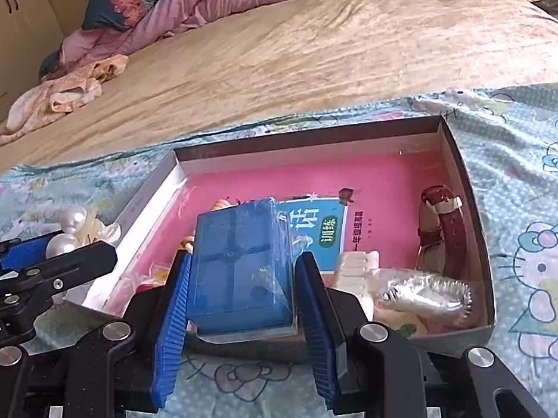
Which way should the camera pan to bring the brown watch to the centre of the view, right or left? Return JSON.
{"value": "right"}

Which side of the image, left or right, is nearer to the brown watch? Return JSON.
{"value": "right"}

